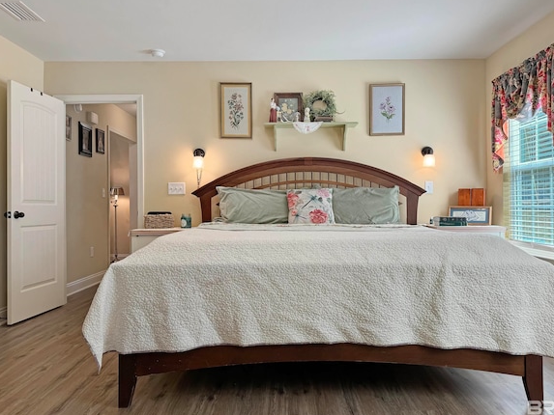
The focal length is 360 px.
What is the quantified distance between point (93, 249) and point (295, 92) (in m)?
3.17

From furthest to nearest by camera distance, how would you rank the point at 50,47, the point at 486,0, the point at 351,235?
the point at 50,47 → the point at 486,0 → the point at 351,235

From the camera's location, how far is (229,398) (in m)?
1.78

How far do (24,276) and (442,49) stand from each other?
4.44m

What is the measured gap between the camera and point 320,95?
3647mm

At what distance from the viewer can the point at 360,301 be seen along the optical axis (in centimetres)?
164

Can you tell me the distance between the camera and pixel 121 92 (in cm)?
375

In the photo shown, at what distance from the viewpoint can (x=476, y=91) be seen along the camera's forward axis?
3705 millimetres

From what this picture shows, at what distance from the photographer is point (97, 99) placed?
3.76 metres

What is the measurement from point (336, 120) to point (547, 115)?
1.78 metres

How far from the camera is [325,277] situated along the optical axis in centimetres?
166

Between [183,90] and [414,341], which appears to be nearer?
[414,341]

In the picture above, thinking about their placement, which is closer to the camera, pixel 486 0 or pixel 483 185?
pixel 486 0

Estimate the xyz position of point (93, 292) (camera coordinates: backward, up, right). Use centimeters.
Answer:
(-419, -100, -215)

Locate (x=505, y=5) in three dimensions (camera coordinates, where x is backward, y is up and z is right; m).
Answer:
(-2.68, 1.53, 1.73)

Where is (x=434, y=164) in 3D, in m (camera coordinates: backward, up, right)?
(-3.69, 0.45, 1.65)

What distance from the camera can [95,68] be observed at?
12.3ft

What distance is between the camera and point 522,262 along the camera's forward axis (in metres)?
1.64

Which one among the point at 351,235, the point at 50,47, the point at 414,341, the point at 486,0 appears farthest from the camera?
the point at 50,47

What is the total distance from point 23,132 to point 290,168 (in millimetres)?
2438

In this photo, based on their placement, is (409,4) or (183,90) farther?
(183,90)

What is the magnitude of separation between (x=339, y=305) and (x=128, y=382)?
1.06m

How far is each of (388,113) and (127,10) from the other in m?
2.56
